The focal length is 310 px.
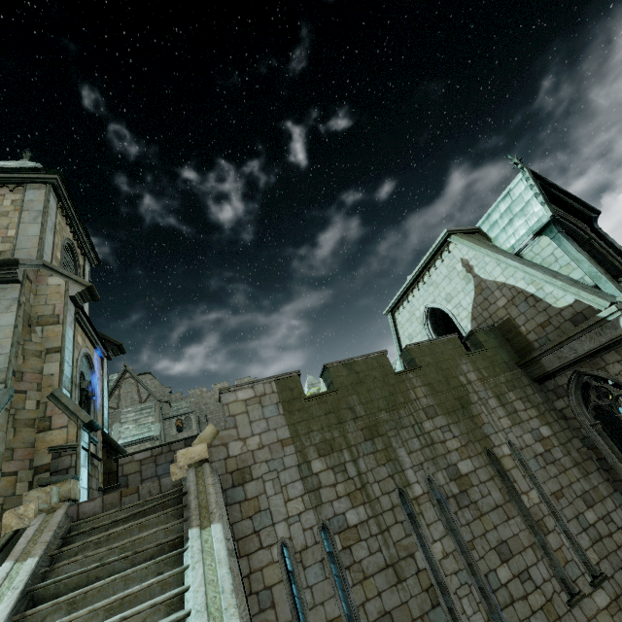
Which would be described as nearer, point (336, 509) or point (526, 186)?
point (336, 509)

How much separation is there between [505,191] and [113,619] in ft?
55.1

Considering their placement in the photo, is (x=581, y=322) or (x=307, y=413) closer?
(x=307, y=413)

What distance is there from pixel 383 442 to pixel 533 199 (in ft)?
34.1

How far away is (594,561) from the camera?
27.0ft

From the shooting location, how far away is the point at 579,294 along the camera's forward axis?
31.6 feet

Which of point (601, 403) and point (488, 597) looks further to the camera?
point (601, 403)

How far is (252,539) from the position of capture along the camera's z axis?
6.77m

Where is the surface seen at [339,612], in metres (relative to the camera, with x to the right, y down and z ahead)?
(0.59, 6.23, 6.42)

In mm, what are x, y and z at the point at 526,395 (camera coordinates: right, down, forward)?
(7544, 2946, 10898)

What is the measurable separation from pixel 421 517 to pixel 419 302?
1058cm

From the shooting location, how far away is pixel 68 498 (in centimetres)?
706

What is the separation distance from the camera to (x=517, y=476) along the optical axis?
29.8 ft

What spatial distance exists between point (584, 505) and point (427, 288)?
9.73 metres

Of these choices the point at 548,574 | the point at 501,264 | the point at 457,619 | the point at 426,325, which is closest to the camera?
the point at 457,619

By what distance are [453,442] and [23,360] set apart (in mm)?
12448

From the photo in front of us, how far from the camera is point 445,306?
1473 cm

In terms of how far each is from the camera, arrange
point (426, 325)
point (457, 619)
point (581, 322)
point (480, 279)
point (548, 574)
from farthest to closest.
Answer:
point (426, 325) > point (480, 279) > point (581, 322) > point (548, 574) > point (457, 619)

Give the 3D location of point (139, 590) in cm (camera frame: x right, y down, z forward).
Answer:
(-245, 399, 445)

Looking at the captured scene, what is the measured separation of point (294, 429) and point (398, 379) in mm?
3788

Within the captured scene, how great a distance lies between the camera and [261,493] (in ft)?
24.0

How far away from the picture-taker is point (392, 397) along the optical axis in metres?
9.59

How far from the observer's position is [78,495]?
7.46 m
